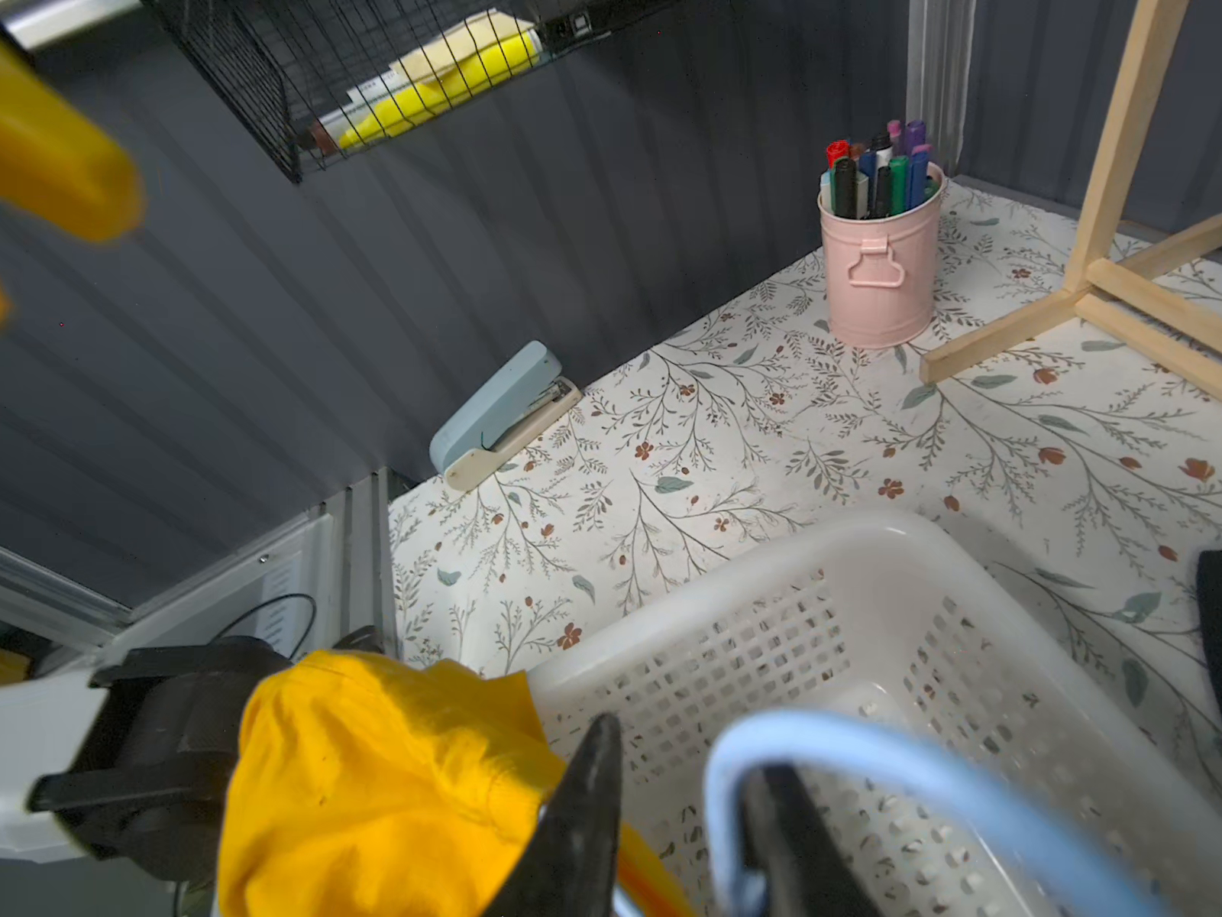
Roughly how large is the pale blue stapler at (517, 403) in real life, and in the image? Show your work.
Actual size ≈ 14.2 cm
Endpoints: (440, 473), (560, 366)
Size in the image = √((560 − 440)² + (473 − 366)²) = 161 px
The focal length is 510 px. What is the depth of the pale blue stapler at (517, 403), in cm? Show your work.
Depth = focal length × actual size / size in the image = 510 × 14.2 / 161 = 45.0 cm
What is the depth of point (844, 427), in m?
0.41
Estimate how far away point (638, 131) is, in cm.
47.9
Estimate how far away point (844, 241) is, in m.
0.40
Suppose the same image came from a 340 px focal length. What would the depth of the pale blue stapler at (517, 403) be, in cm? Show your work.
Depth = focal length × actual size / size in the image = 340 × 14.2 / 161 = 30.0 cm
